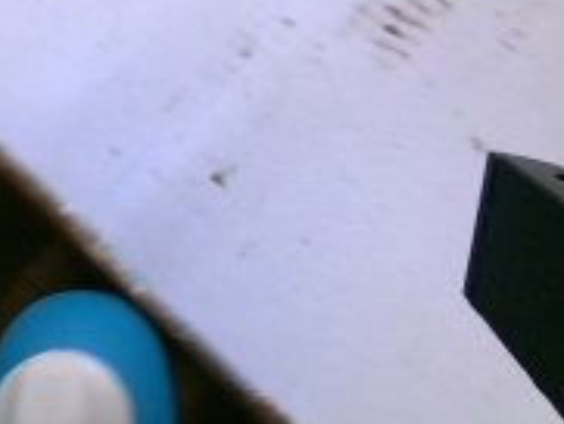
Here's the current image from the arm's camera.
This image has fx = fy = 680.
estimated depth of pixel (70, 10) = 0.375 m
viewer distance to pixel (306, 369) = 0.352 m
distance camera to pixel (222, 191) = 0.366 m
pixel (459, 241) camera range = 0.381 m
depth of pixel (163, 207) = 0.358 m
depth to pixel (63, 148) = 0.357 m
